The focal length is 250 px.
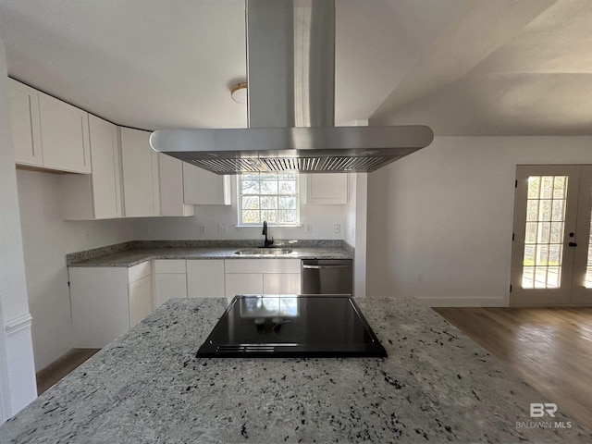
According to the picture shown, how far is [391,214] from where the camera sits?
3580mm

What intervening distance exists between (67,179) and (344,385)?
3.13 meters

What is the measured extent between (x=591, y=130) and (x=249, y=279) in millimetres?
4858

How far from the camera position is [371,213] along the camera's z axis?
3568mm

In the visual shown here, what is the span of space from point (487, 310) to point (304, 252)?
2.74 meters

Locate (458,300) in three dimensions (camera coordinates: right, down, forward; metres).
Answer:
(2.34, 1.13, 3.68)

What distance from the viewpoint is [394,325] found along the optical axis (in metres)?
1.24

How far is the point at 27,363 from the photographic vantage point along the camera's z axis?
4.93ft

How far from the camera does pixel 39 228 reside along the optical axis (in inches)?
92.7

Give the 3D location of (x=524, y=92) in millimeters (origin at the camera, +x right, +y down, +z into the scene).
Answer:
(2495, -1406, 2777)

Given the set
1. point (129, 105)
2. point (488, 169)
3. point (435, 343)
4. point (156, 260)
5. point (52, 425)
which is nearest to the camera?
point (52, 425)

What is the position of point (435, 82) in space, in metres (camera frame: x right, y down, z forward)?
(1.39, -1.39, 2.54)

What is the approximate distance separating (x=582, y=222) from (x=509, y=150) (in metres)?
1.44

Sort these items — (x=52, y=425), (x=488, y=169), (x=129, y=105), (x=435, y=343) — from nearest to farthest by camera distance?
(x=52, y=425)
(x=435, y=343)
(x=129, y=105)
(x=488, y=169)

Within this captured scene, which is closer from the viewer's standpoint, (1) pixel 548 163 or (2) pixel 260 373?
(2) pixel 260 373

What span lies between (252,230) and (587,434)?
3330mm

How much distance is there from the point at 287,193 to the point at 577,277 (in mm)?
4322

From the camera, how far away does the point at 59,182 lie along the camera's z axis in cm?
254

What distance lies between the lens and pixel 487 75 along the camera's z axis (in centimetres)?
255

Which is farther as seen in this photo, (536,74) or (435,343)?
(536,74)

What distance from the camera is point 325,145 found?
0.88 metres

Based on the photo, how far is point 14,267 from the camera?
4.69 ft

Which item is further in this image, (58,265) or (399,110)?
(399,110)
